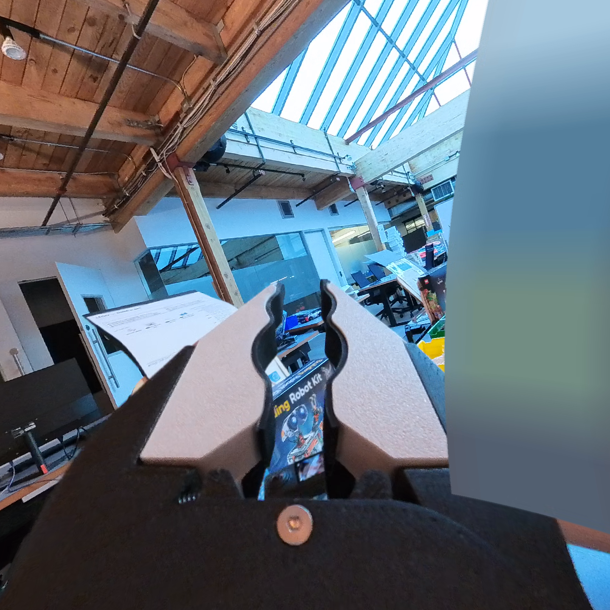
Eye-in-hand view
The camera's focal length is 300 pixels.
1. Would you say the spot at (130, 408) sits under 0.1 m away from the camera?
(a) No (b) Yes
b
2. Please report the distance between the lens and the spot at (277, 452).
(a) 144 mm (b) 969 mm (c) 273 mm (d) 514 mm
d
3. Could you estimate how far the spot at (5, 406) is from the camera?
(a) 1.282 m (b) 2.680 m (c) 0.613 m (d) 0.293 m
a
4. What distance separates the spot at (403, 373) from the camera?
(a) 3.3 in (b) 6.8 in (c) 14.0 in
a
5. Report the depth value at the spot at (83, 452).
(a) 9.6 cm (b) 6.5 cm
b
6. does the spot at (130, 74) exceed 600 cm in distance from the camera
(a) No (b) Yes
a
